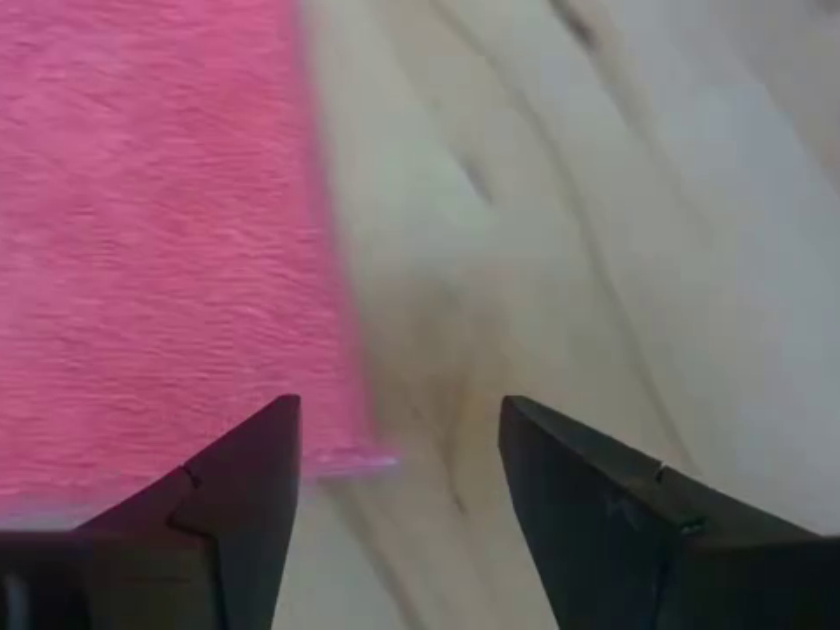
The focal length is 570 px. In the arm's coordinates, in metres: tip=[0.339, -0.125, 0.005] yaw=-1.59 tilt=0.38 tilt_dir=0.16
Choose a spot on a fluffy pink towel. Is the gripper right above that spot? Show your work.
Fluffy pink towel: at (62, 286)
Where the gripper would land: (400, 403)
Gap right in the image: about -0.075 m
Gap up in the image: about 0.027 m
Image right, in the arm's axes = (cos(yaw), sin(yaw)) = (cos(-1.59), sin(-1.59)) = (-0.019, -1.000)
Image up, in the arm's axes = (-sin(yaw), cos(yaw)) = (1.000, -0.019)
Move = gap right * image right + gap up * image up = -0.075 * (-0.019, -1.000) + 0.027 * (1.000, -0.019) = (0.028, 0.074) m
New position = tip + move = (0.339, -0.125) + (0.028, 0.074) = (0.367, -0.051) m
Length of the move = sqrt(0.028^2 + 0.074^2) = 0.079 m
Lined up (within 0.02 m)? 0.079 >= 0.02, so no
